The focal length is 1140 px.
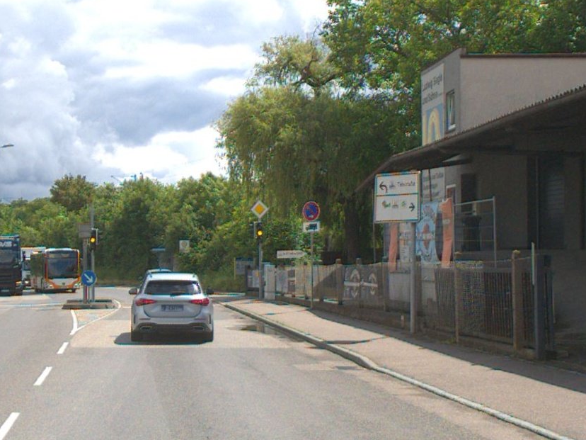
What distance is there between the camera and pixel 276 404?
1364 centimetres

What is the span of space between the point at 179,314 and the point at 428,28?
30.4 meters

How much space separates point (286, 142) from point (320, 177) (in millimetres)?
8334

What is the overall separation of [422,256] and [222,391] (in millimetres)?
14325

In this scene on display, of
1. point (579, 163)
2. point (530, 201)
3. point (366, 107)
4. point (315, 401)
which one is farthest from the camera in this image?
point (366, 107)

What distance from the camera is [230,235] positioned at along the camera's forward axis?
7884 cm

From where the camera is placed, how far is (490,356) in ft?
62.3

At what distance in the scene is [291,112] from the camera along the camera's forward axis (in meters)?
55.5

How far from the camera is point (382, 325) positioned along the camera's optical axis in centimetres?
2743

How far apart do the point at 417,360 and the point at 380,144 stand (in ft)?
114

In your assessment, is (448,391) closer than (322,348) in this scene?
Yes

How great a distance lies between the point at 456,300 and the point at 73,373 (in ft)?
27.1

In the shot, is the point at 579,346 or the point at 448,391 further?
the point at 579,346

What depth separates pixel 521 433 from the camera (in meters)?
11.6

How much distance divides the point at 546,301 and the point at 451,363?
13.1ft

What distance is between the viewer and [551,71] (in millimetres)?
40370

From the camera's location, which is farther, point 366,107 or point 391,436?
point 366,107

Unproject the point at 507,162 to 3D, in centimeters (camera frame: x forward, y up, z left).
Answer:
(3534, 163, -638)

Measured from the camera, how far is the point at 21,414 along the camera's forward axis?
39.5ft

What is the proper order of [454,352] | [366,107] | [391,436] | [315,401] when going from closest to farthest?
[391,436] → [315,401] → [454,352] → [366,107]

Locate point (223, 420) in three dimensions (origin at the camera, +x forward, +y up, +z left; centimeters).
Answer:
(1191, -200, 72)

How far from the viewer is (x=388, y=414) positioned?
1286cm

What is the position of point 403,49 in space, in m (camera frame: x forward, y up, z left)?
(49.87, 6.91, -4.63)
